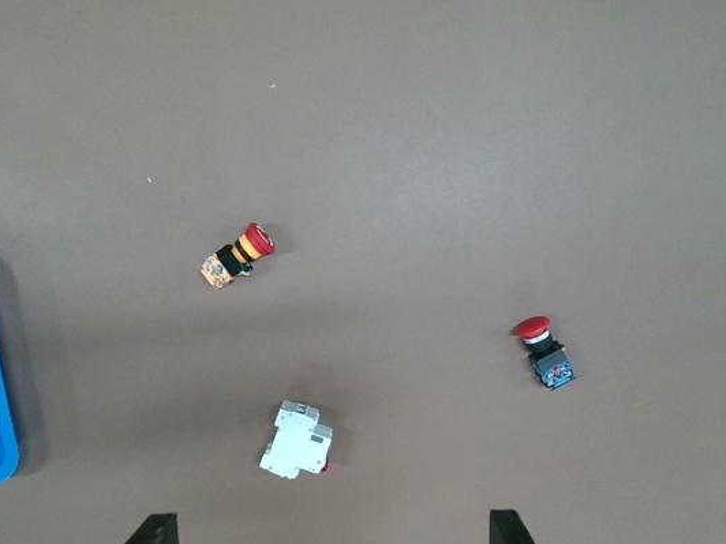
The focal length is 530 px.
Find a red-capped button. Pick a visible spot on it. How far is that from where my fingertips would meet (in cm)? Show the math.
Where the fingertips would meet: at (334, 521), depth ≈ 16.4 cm
Red-capped button: at (534, 326), depth ≈ 57.8 cm
Forward = object depth - fingertip depth = 57.8 - 16.4 = 41.4 cm
Right of the fingertips ≈ 19.2 cm
Down from the fingertips ≈ -6.3 cm
Distance = √(forward² + right² + down²) = √(41.4² + 19.2² + (-6.3)²) = 46.1 cm
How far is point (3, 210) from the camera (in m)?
0.574
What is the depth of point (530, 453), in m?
0.630
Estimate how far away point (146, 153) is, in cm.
56.6
